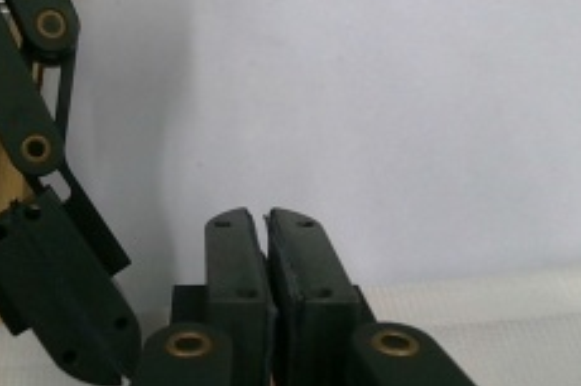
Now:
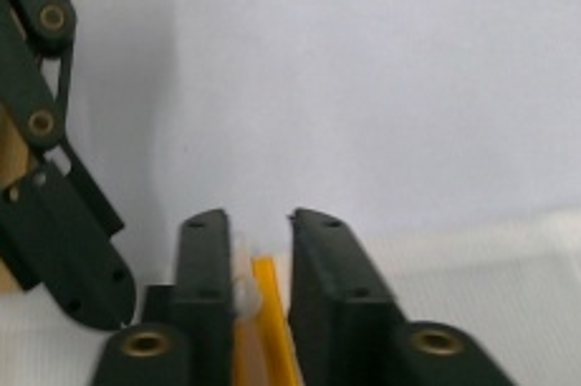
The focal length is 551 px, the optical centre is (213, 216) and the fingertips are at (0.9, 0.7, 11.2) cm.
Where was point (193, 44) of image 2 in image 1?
[211, 44]
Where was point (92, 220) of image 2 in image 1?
[92, 257]
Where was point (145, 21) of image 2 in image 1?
[159, 15]
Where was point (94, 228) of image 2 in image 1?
[94, 266]
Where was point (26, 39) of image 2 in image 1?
[21, 47]
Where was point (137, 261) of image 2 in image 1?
[144, 297]
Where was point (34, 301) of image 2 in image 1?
[26, 342]
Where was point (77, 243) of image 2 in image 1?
[73, 284]
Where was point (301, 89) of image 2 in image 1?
[330, 101]
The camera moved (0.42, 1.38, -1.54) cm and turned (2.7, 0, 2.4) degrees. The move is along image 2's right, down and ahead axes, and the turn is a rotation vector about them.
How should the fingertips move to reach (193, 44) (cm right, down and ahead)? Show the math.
Same point in image 1: (211, 44)
Lens distortion: small
With the camera's turn undone = (211, 44) rotated by (-2.7, 0, -2.4) degrees = (204, 72)
Disparity in y = 72 - 44 = 28 px
Pixels from centre = 72 - 216 = -144 px
Depth = (focal length · move down - pixels from centre · move ahead) / disparity = (551 · 1.38 - (-144) · (-1.54)) / 28 = (760.38 - 221.76) / 28 = 538.62 / 28 = 19.2 cm
Right of the camera = (x - centre x) · depth / focal length = (193 - 213) · 19.2 / 551 = -0.7 cm
Down from the camera = (y - centre y) · depth / focal length = (44 - 216) · 19.2 / 551 = -6.0 cm
From the fingertips = (right, down, depth) - fingertips = (-0.7, -6.0, 19.2) - (0.9, 0.7, 11.2) = (-1.6, -6.7, 8.0) cm
Would the fingertips close on that exact spot? no
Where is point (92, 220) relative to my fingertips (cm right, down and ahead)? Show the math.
Same point in image 1: (92, 257)
Lens distortion: small
With the camera's turn undone = (92, 257) rotated by (-2.7, 0, -2.4) degrees = (94, 288)
Disparity in y = 288 - 220 = 68 px
Pixels from centre = 288 - 216 = 72 px
Depth = (focal length · move down - pixels from centre · move ahead) / disparity = (551 · 1.38 - 72 · (-1.54)) / 68 = (760.38 - (-110.88)) / 68 = 871.26 / 68 = 12.8 cm
Right of the camera = (x - centre x) · depth / focal length = (92 - 213) · 12.8 / 551 = -2.8 cm
Down from the camera = (y - centre y) · depth / focal length = (220 - 216) · 12.8 / 551 = 0.1 cm
From the fingertips = (right, down, depth) - fingertips = (-2.8, 0.1, 12.8) - (0.9, 0.7, 11.2) = (-3.7, -0.6, 1.6) cm
Would the fingertips close on that exact spot? no
